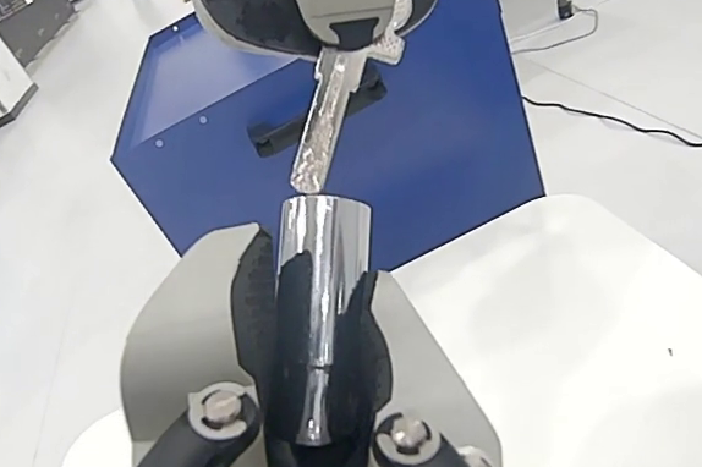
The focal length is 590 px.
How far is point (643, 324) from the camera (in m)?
0.437
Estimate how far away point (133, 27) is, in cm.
600.1
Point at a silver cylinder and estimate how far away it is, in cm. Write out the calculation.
Position in the image: (323, 235)
Endpoints: (313, 445), (326, 194)
Span in the image = sqrt((326 - 313)^2 + (445 - 194)^2) = 251 px
Actual span ≈ 5.3 cm
Depth = focal length * actual span / span in the image = 590 * 5.3 / 251 = 12.5 cm
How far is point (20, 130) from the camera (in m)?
5.303
